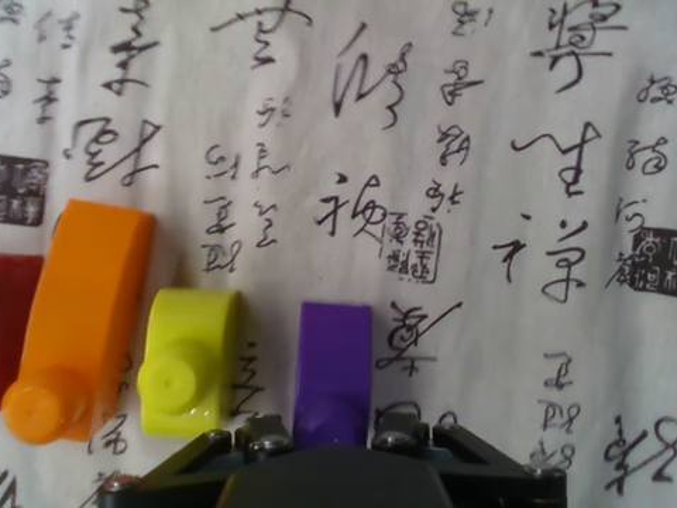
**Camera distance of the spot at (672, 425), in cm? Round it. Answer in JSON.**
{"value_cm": 30}

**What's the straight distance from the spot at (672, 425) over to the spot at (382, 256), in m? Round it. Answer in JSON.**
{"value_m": 0.16}

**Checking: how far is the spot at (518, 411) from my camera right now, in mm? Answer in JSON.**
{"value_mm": 296}

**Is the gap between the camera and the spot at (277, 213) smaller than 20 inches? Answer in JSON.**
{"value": true}

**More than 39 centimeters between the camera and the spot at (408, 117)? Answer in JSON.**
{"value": false}

